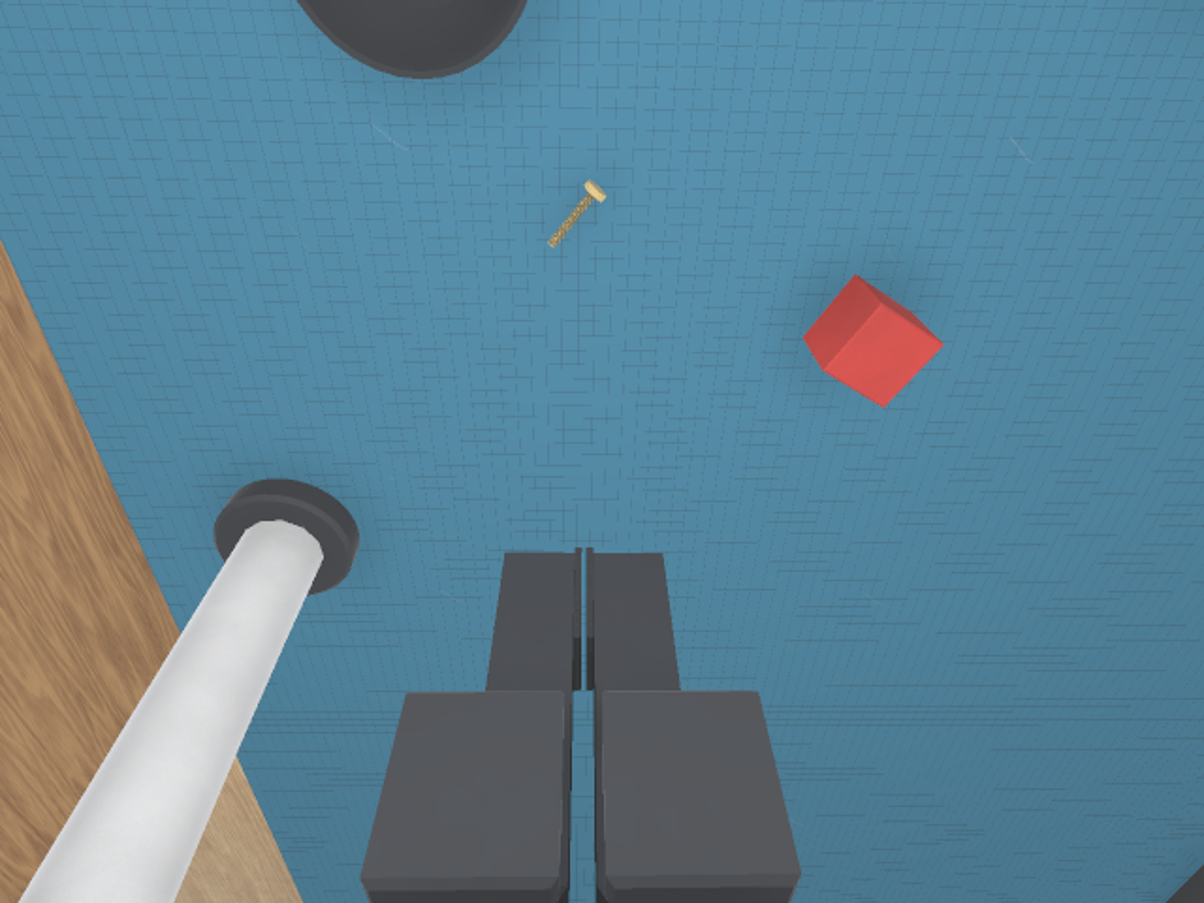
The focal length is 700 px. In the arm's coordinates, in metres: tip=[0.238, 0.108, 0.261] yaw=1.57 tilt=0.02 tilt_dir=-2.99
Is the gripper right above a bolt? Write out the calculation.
Bolt: pixel (578, 211)
Spot straight below the gripper: (586, 214)
Error right in the picture ≈ -0.005 m
Error up in the picture ≈ 0.003 m
Picture right, in the arm's axes = (cos(yaw), sin(yaw)) = (cos(1.57), sin(1.57)) = (0.001, 1.000)
Picture up, in the arm's axes = (-sin(yaw), cos(yaw)) = (-1.000, 0.001)
Move = error right × picture right + error up × picture up = -0.005 × (0.001, 1.000) + 0.003 × (-1.000, 0.001) = (-0.003, -0.005) m
New position = tip + move = (0.238, 0.108) + (-0.003, -0.005) = (0.235, 0.103) m
Distance to move = √((-0.003)² + (-0.005)²) = 0.006 m
Lined up (within 0.02 m)? 0.006 < 0.02, so yes
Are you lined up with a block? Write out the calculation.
Block: pixel (870, 341)
Spot straight below the gripper: (586, 214)
Error right in the picture ≈ 0.146 m
Error up in the picture ≈ -0.050 m
Picture right, in the arm's axes = (cos(yaw), sin(yaw)) = (cos(1.57), sin(1.57)) = (0.001, 1.000)
Picture up, in the arm's axes = (-sin(yaw), cos(yaw)) = (-1.000, 0.001)
Move = error right × picture right + error up × picture up = 0.146 × (0.001, 1.000) + (-0.050) × (-1.000, 0.001) = (0.050, 0.146) m
New position = tip + move = (0.238, 0.108) + (0.050, 0.146) = (0.288, 0.254) m
Distance to move = √(0.050² + 0.146²) = 0.154 m
Lined up (within 0.02 m)? 0.154 ≥ 0.02, so no
